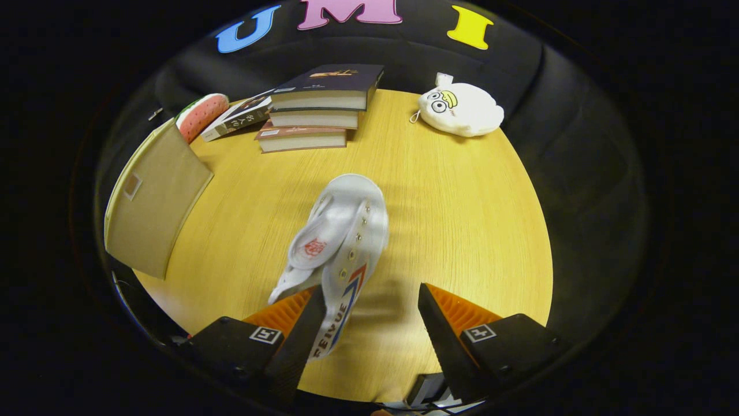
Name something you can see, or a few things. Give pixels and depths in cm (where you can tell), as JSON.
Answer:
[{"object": "white canvas high-top shoe", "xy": [338, 248]}, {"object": "thinner book", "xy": [239, 118], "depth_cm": 28.7}, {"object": "round watermelon-patterned cushion", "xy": [202, 115]}]

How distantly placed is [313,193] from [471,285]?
26.6 centimetres

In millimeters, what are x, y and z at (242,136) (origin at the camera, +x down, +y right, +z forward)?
(-219, -318, 338)

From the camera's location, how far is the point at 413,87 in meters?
0.56

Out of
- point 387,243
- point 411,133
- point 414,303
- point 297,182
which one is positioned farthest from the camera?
point 411,133

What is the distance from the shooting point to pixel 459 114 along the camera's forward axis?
0.30 metres

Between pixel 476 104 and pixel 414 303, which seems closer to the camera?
pixel 414 303

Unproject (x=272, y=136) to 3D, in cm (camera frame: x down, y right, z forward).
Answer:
(-16.2, -18.1, 27.4)

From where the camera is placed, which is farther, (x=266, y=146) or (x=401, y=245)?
(x=266, y=146)

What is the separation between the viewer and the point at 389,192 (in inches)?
10.85

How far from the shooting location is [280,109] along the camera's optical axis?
0.803 feet

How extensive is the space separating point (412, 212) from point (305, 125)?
0.25m

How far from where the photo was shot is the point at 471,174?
0.31 metres

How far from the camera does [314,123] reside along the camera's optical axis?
278 millimetres

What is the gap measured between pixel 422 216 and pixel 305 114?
0.865 feet

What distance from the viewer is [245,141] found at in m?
0.33

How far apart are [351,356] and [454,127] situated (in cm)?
47.6

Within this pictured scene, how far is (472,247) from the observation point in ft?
0.78
